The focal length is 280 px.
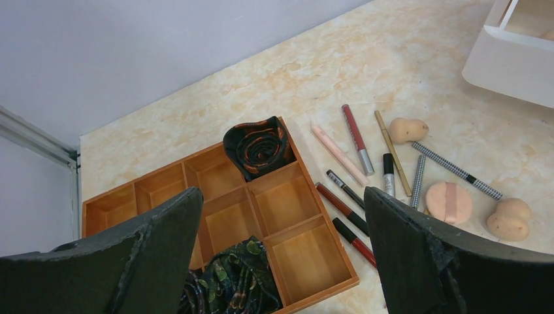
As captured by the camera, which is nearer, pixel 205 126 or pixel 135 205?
pixel 135 205

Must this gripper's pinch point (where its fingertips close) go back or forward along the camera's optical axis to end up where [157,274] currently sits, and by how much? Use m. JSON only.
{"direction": "back", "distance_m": 0.051}

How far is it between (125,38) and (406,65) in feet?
1.63

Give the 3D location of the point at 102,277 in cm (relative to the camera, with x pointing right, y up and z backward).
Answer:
(-4.4, -2.9, -6.8)

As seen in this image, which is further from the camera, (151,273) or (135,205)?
(135,205)

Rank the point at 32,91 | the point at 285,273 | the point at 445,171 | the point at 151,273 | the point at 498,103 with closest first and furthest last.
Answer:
the point at 151,273 → the point at 285,273 → the point at 445,171 → the point at 498,103 → the point at 32,91

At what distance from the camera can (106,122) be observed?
58.6cm

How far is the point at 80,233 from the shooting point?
1.718ft

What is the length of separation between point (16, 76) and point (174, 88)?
0.817 ft

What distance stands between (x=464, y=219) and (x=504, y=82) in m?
0.18

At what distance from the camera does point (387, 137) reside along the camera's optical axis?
1.443 ft

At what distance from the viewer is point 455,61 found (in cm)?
49.1

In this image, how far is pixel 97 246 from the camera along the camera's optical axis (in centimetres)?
7.2

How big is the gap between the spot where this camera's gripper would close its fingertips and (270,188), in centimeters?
28.7

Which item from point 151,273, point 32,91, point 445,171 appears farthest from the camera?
point 32,91

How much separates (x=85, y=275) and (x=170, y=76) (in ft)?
1.87

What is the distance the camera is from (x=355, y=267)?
0.36m

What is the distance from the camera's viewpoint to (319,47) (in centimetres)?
57.4

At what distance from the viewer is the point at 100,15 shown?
43.8cm

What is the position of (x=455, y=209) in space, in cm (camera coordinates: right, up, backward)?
(22.4, -6.8, -36.1)

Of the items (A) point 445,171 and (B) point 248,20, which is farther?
(B) point 248,20

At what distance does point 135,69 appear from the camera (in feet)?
1.73

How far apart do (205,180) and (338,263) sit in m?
0.25

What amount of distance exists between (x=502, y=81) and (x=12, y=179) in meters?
0.75

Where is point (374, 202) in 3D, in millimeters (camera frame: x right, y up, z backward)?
(43, -21, -130)

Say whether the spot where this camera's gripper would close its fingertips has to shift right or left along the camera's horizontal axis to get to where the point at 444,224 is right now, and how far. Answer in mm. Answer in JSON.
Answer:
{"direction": "right", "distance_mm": 55}

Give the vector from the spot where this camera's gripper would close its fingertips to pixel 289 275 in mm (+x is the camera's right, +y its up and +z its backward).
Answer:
(11, -138, -224)
